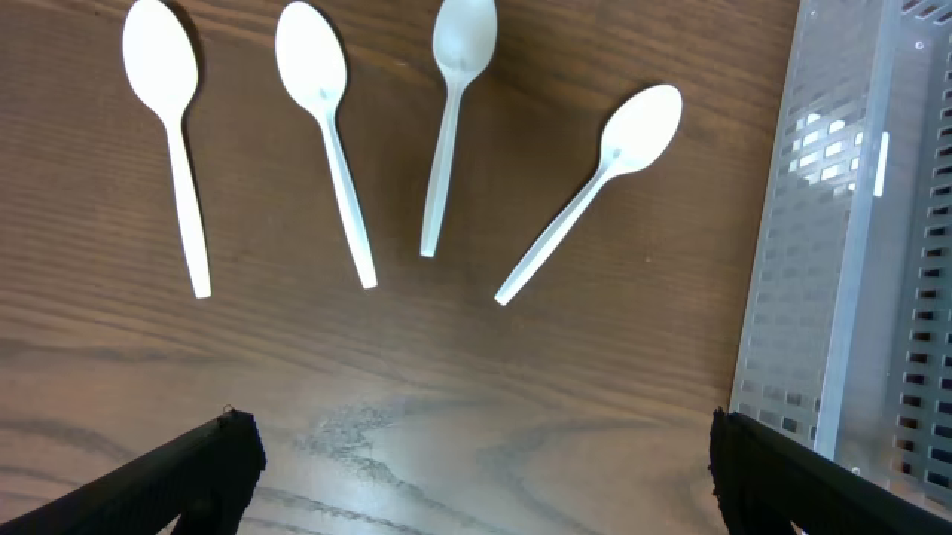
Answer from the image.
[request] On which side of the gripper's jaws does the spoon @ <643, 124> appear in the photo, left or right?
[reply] right
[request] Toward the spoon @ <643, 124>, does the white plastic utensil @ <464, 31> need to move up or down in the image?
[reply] down
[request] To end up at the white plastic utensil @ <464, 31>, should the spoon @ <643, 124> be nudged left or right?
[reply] left
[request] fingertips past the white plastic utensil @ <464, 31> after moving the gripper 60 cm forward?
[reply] yes
